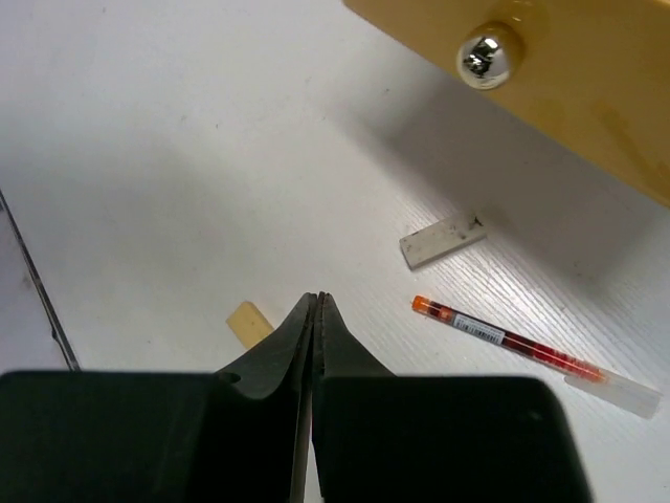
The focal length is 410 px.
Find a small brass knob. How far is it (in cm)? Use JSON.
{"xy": [492, 51], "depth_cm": 14.3}
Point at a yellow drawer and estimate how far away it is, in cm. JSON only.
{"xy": [589, 81], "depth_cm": 13.9}
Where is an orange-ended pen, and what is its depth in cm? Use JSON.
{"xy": [639, 398], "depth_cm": 22.2}
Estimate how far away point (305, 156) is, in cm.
32.4
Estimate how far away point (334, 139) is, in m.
0.32
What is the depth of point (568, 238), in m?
0.25
